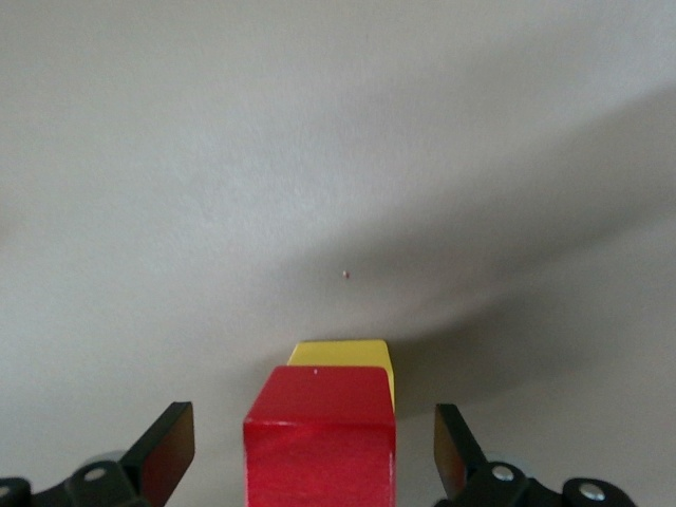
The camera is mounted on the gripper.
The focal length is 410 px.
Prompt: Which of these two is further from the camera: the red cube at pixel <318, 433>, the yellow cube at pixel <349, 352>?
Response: the yellow cube

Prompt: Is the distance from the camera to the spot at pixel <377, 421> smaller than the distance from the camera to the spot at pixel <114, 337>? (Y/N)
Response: Y

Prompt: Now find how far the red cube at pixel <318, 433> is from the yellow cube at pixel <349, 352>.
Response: 3.5 inches

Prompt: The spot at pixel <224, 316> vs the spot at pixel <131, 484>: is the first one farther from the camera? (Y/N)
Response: Y

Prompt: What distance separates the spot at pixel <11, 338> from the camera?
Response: 9.3 inches

